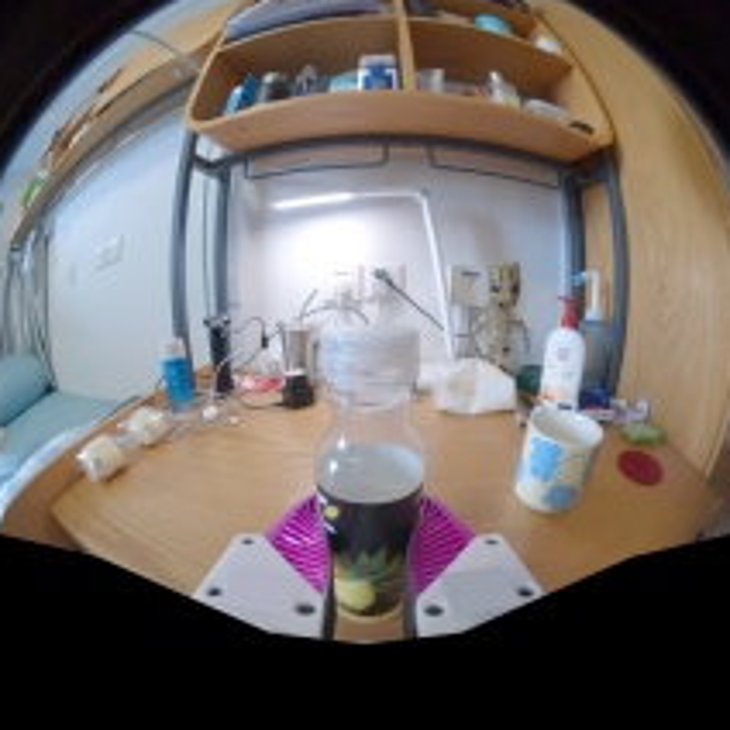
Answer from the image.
depth reading for the wooden desk @ (187, 487) = 27.4 cm
the crumpled white bag @ (480, 390) vs the cup @ (559, 459) closest = the cup
estimated 3D distance, the wooden shelf @ (387, 118) to the point at (239, 497) = 61.3 cm
depth at the red cap @ (566, 325) = 41.7 cm
depth of the wooden shelf @ (387, 118) = 39.6 cm
foreground pick, the small blue container @ (177, 377) vs the bottle @ (370, 452) = the bottle
depth at the point at (325, 266) = 64.9 cm
the point at (129, 373) range from camera = 80.5 cm
